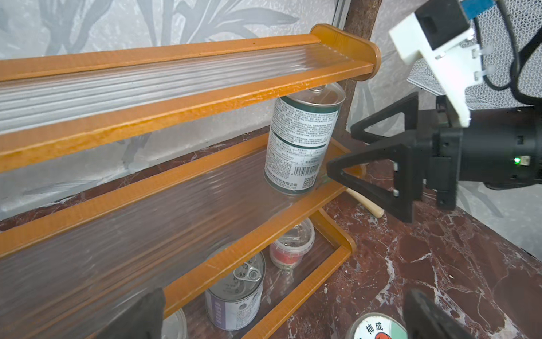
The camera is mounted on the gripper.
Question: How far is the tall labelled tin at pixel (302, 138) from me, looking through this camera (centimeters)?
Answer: About 25.7 centimetres.

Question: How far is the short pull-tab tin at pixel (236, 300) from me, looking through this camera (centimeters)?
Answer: About 27.0 centimetres.

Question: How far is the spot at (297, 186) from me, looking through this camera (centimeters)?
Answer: About 30.2 centimetres.

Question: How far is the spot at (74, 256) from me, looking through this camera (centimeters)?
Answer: About 22.6 centimetres.

